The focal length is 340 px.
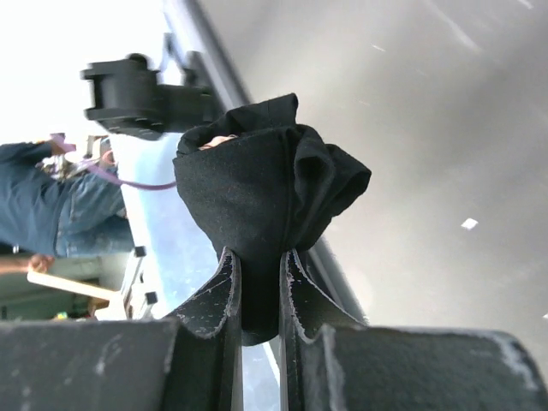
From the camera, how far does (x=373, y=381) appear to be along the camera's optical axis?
0.030 meters

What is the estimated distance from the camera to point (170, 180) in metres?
0.638

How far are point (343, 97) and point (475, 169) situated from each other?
12.3cm

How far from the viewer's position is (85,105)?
1.228 ft

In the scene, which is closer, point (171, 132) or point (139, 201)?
point (171, 132)

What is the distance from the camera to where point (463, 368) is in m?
0.031

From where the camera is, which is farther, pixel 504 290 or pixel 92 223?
pixel 92 223

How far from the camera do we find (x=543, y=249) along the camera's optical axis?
177mm

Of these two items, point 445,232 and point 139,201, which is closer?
point 445,232

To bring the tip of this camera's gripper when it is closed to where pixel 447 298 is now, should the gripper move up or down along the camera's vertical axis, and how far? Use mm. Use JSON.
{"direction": "down", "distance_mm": 40}

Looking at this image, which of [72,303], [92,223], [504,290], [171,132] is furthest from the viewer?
[72,303]

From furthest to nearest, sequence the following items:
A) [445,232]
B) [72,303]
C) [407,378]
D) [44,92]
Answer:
[72,303] → [44,92] → [445,232] → [407,378]

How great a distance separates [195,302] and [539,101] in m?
0.198

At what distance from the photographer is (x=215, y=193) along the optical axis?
13.3 centimetres

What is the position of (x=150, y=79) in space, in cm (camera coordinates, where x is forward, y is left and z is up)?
(39.6, 14.7, 15.3)

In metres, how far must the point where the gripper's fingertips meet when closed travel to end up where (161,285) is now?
0.649

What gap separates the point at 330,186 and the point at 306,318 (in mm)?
62

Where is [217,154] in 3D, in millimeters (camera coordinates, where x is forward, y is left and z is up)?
(129, 22, 21)

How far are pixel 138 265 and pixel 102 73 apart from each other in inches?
22.37

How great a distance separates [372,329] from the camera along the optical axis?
33mm

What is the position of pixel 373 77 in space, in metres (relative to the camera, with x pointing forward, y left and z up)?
(0.254, -0.076, 0.099)

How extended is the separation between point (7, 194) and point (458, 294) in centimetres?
149.7

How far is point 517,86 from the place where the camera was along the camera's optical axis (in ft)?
0.590

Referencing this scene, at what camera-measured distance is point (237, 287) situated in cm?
9.8

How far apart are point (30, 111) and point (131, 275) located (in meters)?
0.584

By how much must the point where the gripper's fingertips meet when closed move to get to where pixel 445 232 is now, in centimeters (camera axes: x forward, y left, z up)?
(7.1, -11.7, 0.4)

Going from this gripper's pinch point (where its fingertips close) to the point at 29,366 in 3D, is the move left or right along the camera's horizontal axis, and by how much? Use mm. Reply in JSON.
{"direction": "left", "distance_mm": 19}
